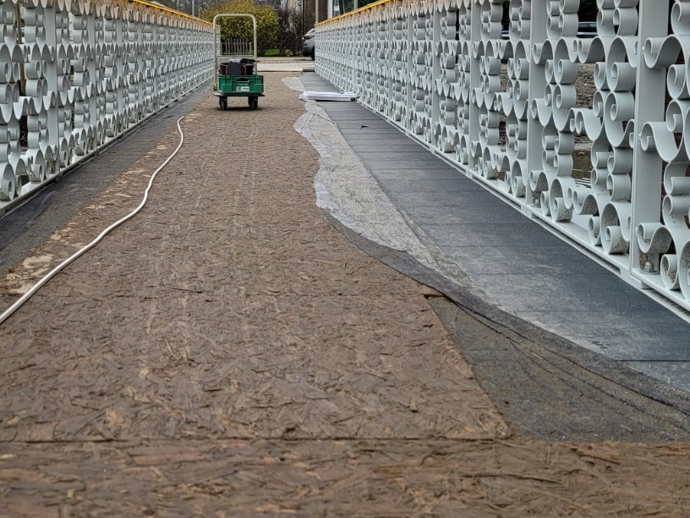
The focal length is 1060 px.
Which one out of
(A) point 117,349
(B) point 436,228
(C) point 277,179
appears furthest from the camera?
(C) point 277,179

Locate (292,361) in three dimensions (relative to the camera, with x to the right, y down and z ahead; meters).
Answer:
(-0.22, 0.43, 4.51)

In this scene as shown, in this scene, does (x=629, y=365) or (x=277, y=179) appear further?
(x=277, y=179)

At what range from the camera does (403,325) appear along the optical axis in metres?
5.09

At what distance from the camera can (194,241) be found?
695 centimetres

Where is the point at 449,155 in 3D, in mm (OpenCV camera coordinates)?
(1113, -1117, 11532)

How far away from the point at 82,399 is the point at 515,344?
1946 mm

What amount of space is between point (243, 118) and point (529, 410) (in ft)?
48.0

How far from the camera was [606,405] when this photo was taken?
4123 millimetres

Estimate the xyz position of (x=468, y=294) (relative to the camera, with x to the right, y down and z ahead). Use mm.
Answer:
(645, 180, 5771)

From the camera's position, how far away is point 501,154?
932 centimetres

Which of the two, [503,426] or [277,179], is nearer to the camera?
[503,426]

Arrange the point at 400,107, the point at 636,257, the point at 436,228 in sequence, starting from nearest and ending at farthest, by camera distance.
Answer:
the point at 636,257 → the point at 436,228 → the point at 400,107

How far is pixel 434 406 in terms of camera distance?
4039 mm

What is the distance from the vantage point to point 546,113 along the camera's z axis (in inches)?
305

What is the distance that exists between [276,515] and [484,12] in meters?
7.55

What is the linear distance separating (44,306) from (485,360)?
220cm

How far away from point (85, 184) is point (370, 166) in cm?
306

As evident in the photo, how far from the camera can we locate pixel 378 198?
894 cm

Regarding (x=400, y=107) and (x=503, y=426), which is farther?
(x=400, y=107)

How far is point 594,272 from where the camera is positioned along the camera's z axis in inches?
250

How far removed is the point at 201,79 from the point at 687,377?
27.8 metres

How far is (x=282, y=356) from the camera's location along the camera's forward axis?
4574 millimetres
